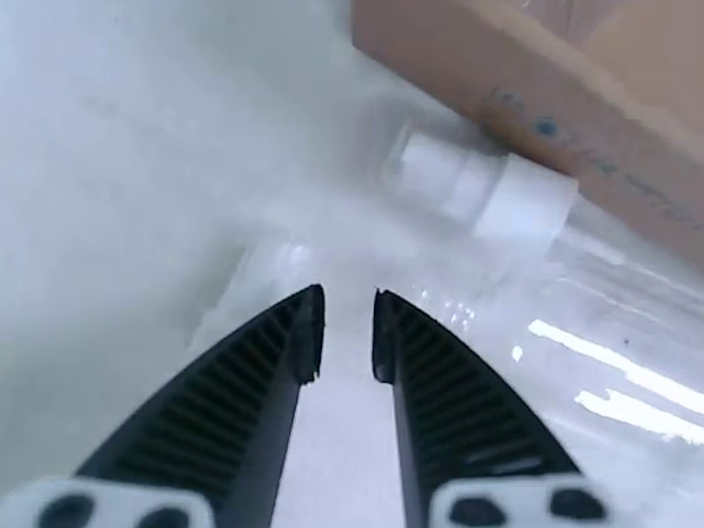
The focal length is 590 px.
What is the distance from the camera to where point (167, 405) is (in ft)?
0.328

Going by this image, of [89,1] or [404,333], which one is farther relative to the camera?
[89,1]

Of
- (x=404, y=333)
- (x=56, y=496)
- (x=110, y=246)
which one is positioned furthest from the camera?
(x=110, y=246)

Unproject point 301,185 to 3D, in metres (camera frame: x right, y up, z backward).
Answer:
(-0.016, 0.026, -0.195)

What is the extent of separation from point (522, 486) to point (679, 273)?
14.6cm

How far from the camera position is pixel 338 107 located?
196 mm

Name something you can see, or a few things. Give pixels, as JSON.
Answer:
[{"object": "clear bottle", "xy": [643, 379]}]

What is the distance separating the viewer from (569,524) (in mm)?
74

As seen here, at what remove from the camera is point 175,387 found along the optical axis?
0.105 m

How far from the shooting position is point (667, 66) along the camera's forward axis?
0.205 meters

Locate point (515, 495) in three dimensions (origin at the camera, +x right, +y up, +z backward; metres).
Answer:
(0.022, -0.031, -0.079)

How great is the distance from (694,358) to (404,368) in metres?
0.134

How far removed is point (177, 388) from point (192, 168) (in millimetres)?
103

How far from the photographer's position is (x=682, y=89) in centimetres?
20.5

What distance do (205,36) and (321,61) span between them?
38 millimetres

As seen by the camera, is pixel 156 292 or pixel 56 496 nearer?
pixel 56 496

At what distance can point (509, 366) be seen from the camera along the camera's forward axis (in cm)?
19.7

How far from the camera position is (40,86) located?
0.630 feet
